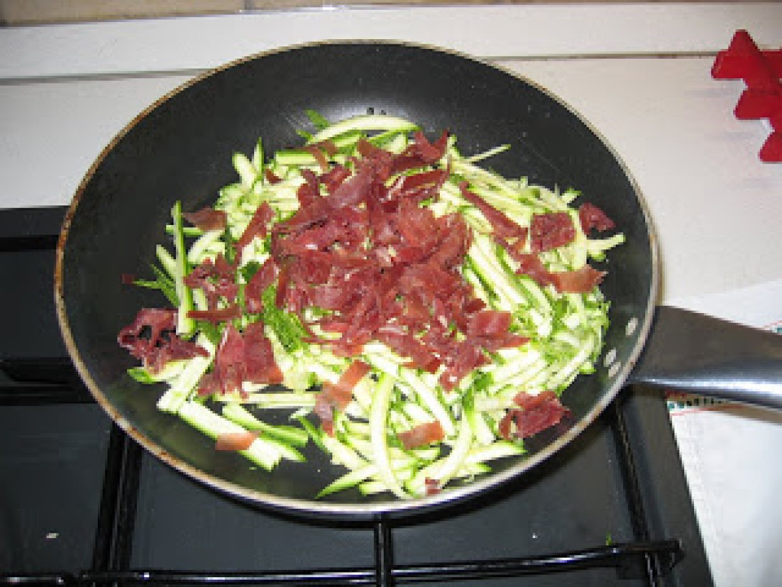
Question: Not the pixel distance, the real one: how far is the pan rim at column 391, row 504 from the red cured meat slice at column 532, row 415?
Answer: roughly 9.4 centimetres

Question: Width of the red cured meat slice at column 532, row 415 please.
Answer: 2.1 centimetres

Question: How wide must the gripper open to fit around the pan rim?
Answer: Around 25.8 centimetres, I'd say.

